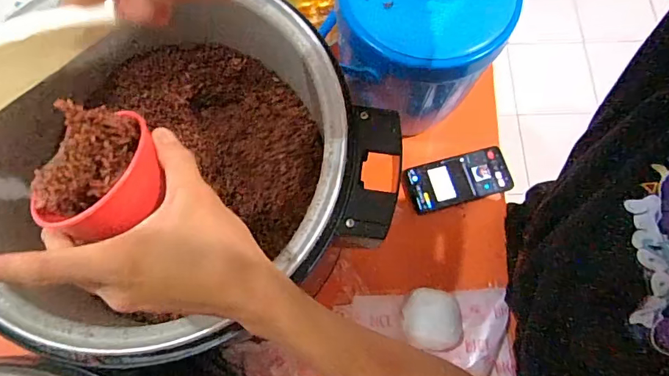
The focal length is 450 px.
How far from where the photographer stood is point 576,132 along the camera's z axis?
66.37 inches

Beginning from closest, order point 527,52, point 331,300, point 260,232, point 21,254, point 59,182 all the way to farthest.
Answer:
point 21,254
point 59,182
point 260,232
point 331,300
point 527,52

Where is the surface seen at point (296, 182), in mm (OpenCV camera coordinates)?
(-43, -7, 511)

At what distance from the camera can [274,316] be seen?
11.07 inches

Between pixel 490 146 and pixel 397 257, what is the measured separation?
23.9cm

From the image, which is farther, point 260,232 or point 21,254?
point 260,232

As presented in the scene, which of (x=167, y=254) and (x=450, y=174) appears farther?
(x=450, y=174)

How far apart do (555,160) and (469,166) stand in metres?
1.084

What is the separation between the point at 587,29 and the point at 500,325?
1.684 metres

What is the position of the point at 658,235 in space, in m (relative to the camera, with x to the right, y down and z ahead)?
(0.208, 0.030, 0.291)

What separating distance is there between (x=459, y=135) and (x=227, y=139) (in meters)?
0.380

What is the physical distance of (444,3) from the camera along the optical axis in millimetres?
528

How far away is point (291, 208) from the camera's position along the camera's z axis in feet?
1.652

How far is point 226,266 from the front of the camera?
0.898ft

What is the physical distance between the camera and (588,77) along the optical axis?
1906mm

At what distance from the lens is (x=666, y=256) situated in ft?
0.952

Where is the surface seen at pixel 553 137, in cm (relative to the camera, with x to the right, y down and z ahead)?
(80.5, -18.8, 166.6)

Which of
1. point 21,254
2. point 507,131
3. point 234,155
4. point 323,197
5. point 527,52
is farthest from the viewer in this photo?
point 527,52

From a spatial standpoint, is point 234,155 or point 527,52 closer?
point 234,155

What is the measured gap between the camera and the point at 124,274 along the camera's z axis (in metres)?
0.257

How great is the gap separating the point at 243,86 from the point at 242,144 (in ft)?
0.238

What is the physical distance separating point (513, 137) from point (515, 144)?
31 millimetres

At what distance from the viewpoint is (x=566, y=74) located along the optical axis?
1914 millimetres
